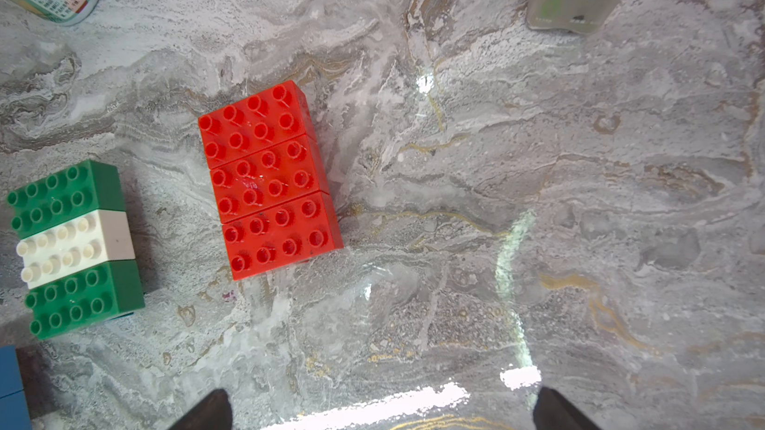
How long is the red slab near column 265, row 119 (centimetres)? 6.7 cm
